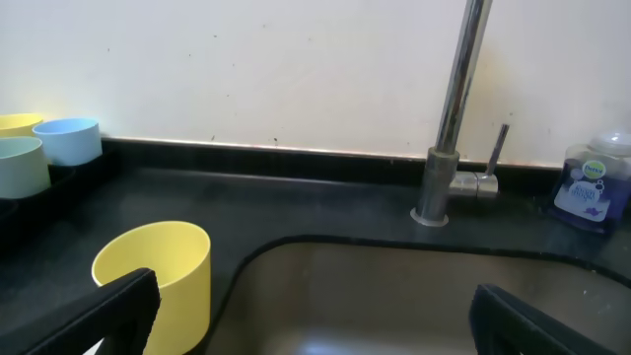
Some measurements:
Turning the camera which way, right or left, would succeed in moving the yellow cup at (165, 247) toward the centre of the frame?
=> left
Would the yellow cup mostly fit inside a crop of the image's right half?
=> no
